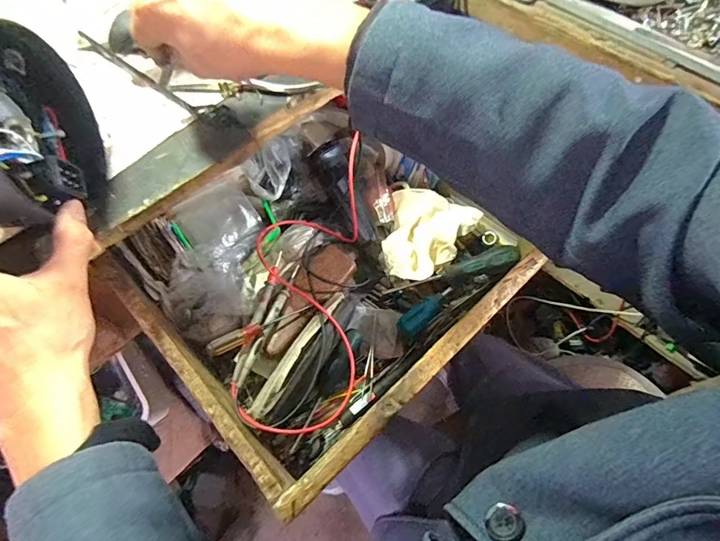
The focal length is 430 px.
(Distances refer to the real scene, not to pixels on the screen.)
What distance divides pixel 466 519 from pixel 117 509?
0.207 metres

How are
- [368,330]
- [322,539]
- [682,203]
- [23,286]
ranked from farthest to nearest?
[322,539], [368,330], [23,286], [682,203]

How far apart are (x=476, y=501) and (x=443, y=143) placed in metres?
0.223

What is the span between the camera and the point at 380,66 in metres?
0.258

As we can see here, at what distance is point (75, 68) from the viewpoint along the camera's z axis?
16.66 inches

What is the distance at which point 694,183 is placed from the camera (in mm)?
216

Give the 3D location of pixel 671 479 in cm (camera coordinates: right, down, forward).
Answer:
(14.0, 9.4, 19.4)

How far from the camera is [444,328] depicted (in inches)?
19.80

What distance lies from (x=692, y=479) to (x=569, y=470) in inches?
2.19

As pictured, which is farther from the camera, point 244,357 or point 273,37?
point 244,357

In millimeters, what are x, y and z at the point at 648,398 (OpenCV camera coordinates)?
(340, 150, 506)

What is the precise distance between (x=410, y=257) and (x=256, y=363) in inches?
8.44

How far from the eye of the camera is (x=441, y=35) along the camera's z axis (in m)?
0.252

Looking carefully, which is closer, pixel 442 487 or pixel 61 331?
pixel 61 331

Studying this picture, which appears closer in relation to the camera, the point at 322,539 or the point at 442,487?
the point at 442,487

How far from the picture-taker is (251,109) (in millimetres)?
401

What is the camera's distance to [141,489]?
10.93 inches

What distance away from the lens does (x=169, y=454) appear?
88.0 cm

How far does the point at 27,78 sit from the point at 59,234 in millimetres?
126

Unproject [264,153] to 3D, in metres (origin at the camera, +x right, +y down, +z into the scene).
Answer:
(-0.118, -0.144, 0.523)

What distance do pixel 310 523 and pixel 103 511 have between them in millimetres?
835

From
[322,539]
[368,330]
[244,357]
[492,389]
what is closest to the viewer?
[244,357]

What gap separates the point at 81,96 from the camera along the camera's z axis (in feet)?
1.154
